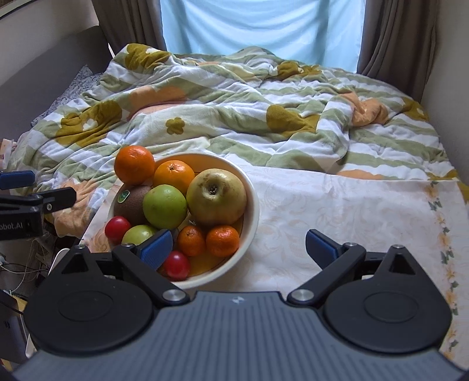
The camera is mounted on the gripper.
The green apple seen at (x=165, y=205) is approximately 50 mm in width.
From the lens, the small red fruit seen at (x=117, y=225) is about 225 mm away.
